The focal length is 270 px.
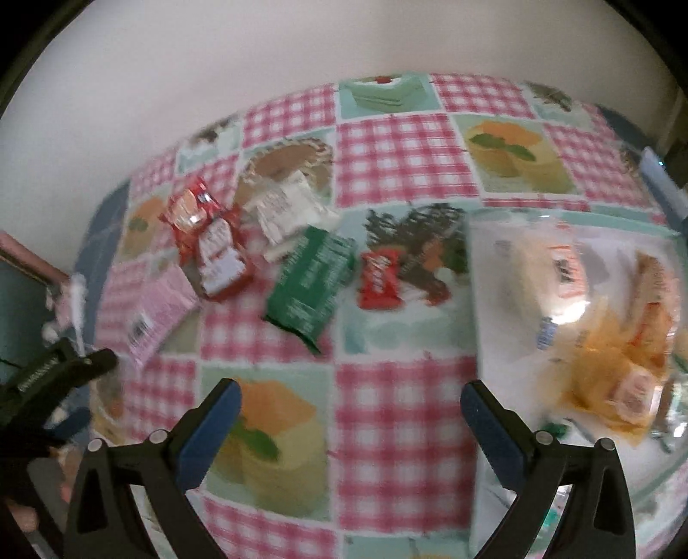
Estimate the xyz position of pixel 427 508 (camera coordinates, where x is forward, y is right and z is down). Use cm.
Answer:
(12.8, 5.1, 13.3)

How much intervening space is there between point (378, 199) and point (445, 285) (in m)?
0.09

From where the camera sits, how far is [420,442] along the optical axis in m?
0.14

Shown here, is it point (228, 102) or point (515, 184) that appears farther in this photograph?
point (228, 102)

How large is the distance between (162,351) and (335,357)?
0.18 metres

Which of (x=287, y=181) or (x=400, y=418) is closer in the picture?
(x=400, y=418)

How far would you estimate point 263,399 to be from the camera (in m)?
0.18

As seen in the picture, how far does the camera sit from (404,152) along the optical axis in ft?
0.71

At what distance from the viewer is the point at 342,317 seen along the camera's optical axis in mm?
182

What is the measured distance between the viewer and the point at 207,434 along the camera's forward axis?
0.07 metres

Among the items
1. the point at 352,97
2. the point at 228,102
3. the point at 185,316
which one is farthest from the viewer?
the point at 228,102

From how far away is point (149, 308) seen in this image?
0.19 metres

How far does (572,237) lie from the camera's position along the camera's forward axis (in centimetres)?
11.3

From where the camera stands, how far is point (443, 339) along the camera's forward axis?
163 mm

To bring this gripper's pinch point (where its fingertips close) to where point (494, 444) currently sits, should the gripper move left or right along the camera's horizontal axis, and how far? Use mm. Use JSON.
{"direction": "right", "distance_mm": 49}

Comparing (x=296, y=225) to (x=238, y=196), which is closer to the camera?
(x=296, y=225)

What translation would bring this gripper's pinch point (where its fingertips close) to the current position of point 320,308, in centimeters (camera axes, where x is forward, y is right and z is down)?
(3.1, -1.8, -3.3)

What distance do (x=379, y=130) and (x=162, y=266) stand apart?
282 mm

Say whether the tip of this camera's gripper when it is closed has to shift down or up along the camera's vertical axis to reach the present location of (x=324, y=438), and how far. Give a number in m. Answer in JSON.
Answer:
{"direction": "down", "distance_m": 0.053}

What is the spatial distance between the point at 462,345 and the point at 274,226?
16.3 centimetres

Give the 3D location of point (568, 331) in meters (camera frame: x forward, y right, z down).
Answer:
(0.107, 0.120, 0.016)

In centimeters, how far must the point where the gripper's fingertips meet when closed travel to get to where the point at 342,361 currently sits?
4.4

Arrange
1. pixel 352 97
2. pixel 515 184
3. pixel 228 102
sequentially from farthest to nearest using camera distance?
pixel 228 102
pixel 352 97
pixel 515 184

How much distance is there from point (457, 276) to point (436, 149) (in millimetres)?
132

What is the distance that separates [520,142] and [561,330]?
21.1cm

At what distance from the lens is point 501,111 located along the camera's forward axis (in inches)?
8.09

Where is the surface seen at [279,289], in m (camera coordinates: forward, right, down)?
(0.173, -0.046, -0.009)
